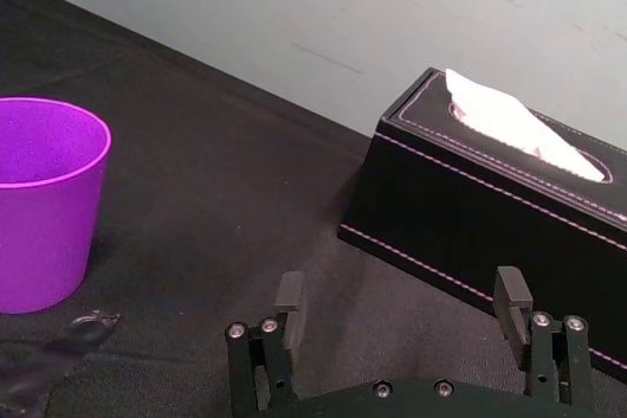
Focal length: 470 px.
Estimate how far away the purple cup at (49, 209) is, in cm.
21.6
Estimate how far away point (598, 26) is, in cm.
56.9
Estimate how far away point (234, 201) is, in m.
0.31
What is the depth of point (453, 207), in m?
0.28
